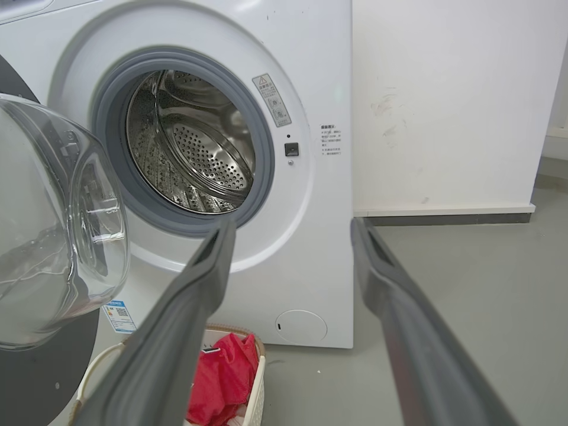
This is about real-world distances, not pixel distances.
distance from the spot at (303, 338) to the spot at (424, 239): 632 millimeters.
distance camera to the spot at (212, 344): 619 millimeters.
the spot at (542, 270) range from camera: 836 millimeters.
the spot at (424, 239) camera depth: 1056 millimeters.
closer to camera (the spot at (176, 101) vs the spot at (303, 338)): The spot at (303, 338).
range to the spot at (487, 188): 1041 millimeters.
